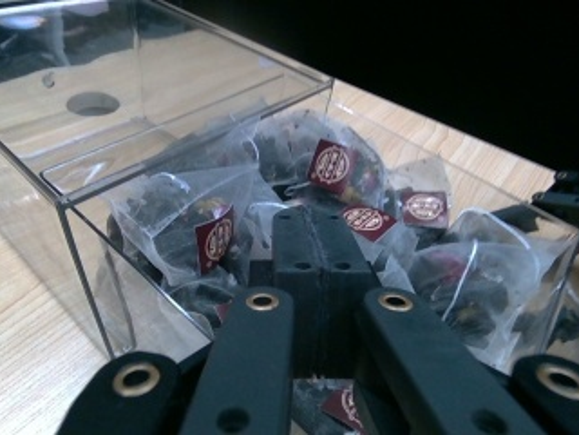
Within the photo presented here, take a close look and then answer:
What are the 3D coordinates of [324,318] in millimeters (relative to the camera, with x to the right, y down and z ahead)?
(7, 21, 83)

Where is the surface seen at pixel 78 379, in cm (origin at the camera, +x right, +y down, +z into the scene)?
(-10.4, 8.0, 18.7)

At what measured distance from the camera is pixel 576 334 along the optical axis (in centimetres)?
21.5

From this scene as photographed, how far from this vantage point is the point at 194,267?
13.1 centimetres

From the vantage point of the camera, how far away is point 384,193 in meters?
0.182

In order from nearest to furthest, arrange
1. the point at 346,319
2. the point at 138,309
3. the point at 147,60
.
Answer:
the point at 346,319, the point at 138,309, the point at 147,60

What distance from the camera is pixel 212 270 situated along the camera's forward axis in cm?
13.7

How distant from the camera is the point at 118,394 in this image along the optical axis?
0.052 metres

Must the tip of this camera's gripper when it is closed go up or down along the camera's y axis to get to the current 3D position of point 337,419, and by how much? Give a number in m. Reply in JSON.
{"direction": "down", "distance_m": 0.046}

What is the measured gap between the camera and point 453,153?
0.405 meters

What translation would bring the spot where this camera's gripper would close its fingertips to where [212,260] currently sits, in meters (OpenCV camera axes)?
(-0.030, 0.007, 0.022)

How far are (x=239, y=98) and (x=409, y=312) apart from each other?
156 mm

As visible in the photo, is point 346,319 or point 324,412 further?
point 324,412

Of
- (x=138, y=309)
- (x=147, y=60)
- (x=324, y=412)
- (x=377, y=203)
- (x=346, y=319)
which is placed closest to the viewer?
(x=346, y=319)

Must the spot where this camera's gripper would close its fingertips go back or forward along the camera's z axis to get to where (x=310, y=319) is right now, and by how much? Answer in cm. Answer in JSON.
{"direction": "back", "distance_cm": 3.2}

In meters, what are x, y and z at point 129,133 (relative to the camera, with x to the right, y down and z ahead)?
(-0.140, -0.073, 0.334)

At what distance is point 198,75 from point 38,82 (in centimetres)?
11.3

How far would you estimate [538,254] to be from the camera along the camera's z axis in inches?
6.30

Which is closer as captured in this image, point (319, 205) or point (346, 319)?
point (346, 319)

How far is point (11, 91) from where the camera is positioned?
25.6 cm

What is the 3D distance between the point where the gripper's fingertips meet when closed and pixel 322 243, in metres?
0.020

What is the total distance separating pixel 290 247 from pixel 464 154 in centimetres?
36.5

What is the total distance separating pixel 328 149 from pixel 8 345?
18.9 centimetres

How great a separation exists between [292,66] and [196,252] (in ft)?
0.454

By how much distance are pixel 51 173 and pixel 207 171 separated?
0.203m

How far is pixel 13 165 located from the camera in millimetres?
134

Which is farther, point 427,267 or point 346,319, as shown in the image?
point 427,267
